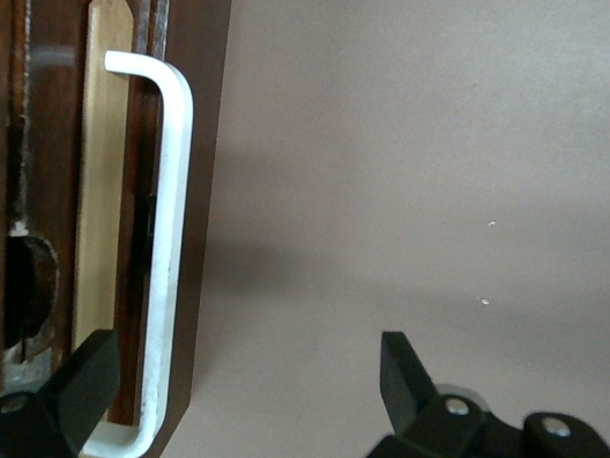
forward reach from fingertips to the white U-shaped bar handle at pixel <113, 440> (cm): 1.8
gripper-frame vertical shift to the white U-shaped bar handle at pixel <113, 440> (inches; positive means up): -1.8
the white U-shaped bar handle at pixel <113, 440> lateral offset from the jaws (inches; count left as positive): 2.3
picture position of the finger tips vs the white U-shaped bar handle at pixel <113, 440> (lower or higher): higher
